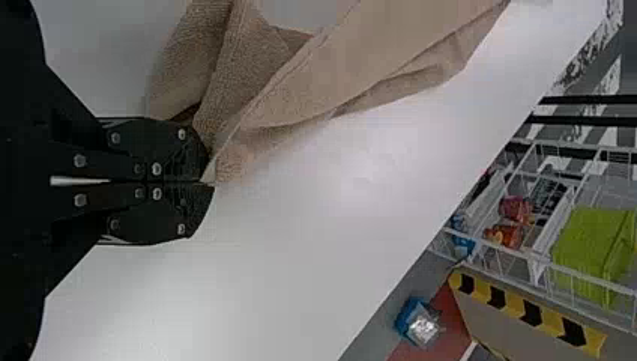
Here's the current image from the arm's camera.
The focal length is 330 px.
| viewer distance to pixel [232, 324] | 30.3 cm |
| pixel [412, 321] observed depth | 184.6 cm |
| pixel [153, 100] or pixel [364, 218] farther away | pixel [364, 218] |
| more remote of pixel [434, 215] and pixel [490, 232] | pixel [490, 232] |
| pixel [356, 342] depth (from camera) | 170.4 cm |
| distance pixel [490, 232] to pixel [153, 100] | 157.7 cm |
